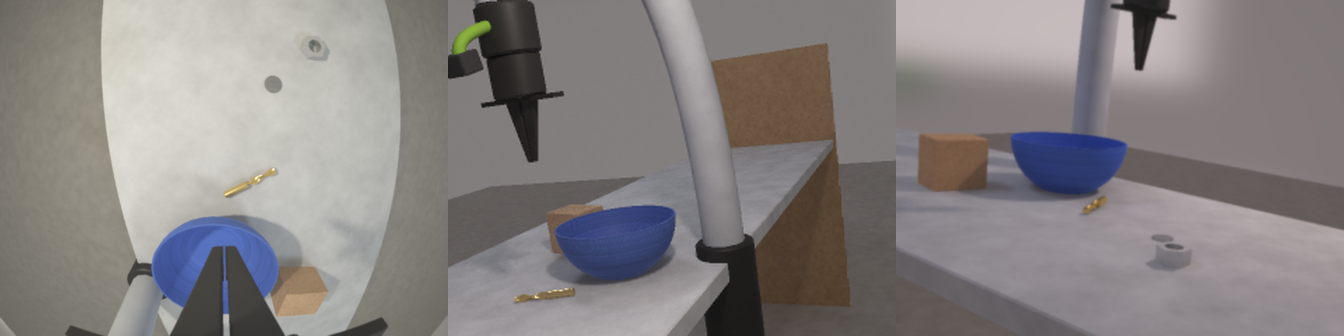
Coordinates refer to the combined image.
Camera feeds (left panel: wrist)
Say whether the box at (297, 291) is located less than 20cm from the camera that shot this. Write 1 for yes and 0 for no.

0

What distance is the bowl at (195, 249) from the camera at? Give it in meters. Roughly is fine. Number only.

0.34

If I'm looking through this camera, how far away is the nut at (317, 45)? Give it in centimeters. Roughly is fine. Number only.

26

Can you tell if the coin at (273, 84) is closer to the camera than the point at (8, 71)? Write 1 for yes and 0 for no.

1

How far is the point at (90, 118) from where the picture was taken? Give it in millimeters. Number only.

902

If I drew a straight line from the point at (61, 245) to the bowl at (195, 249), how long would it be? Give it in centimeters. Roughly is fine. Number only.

137

